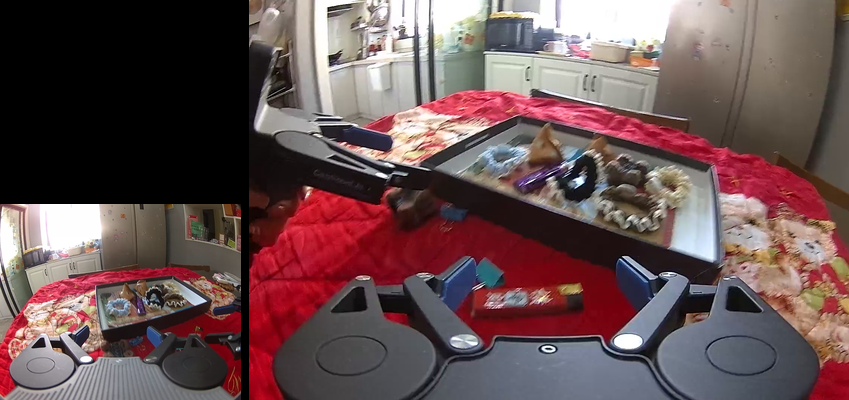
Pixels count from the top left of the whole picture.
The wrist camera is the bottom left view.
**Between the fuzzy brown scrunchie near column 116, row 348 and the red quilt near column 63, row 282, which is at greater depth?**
the red quilt

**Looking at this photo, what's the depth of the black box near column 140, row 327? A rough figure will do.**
0.21 m

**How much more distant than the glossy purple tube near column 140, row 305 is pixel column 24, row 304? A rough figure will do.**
1.19 m

